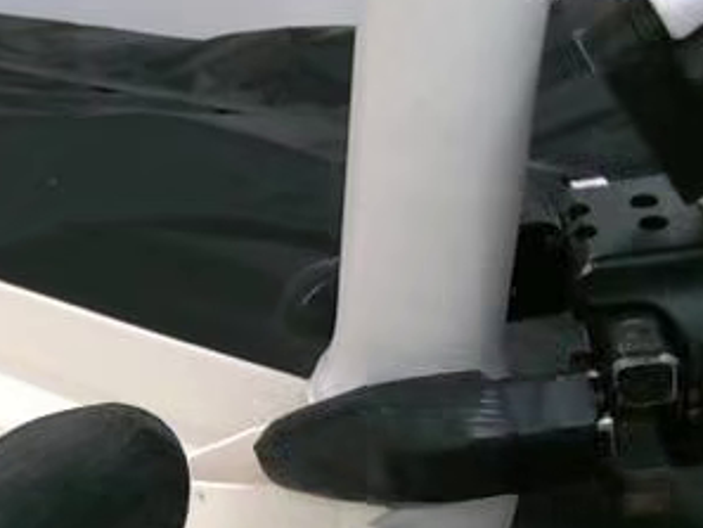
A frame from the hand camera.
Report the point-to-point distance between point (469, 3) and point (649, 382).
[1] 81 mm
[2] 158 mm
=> 1
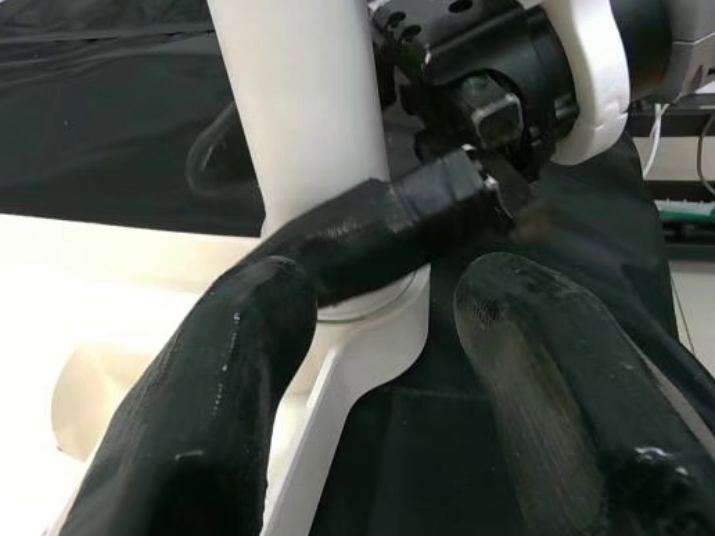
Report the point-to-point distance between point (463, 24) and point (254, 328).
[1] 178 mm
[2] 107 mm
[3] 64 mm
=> 2
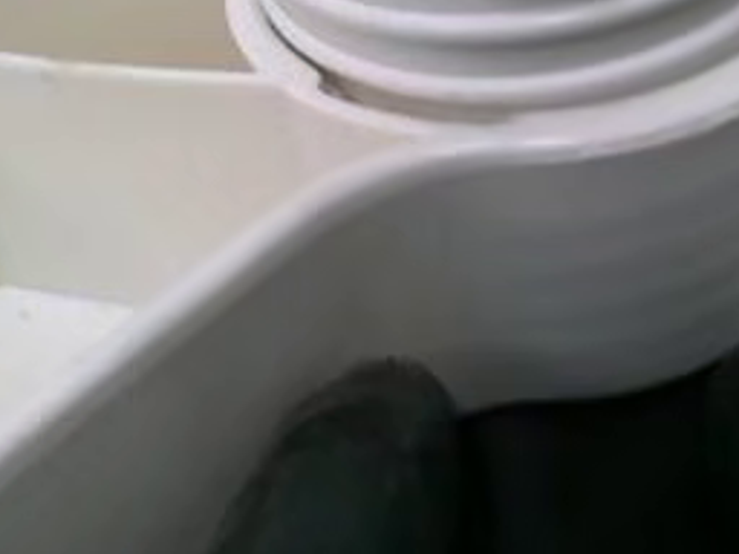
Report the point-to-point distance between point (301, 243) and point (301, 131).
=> 14 mm
